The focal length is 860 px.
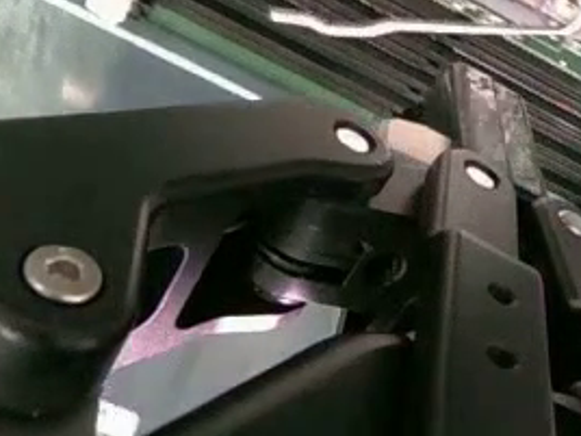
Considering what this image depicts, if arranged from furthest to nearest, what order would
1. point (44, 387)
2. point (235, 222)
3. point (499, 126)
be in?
point (499, 126) > point (235, 222) > point (44, 387)

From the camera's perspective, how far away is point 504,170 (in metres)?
0.132

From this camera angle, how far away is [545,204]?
0.128m

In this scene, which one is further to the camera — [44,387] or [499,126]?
[499,126]

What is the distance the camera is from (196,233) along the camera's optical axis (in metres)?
0.101

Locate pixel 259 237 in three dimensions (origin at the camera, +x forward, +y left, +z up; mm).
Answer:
(114, 4, -2)

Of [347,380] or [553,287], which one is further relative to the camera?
[553,287]

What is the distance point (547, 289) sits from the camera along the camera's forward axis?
0.112 meters

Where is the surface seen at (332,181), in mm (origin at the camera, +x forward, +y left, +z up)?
(109, -6, 5)

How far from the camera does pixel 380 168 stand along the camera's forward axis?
0.115 m

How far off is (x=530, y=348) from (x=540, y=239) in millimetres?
36

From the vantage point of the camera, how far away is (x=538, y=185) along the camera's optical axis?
134 mm

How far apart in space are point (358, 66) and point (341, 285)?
0.388 ft

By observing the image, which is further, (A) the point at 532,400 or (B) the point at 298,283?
(B) the point at 298,283

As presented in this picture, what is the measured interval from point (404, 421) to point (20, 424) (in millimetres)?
33

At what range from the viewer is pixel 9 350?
72 millimetres

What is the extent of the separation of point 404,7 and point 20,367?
15.7 centimetres

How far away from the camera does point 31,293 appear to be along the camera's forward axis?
0.074 meters

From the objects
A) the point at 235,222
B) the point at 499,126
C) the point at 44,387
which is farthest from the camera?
the point at 499,126

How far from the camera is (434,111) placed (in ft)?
0.494

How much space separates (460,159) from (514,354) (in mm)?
43

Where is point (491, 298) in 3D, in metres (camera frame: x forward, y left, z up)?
(0.092, -0.022, -0.009)

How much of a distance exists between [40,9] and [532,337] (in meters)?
0.174
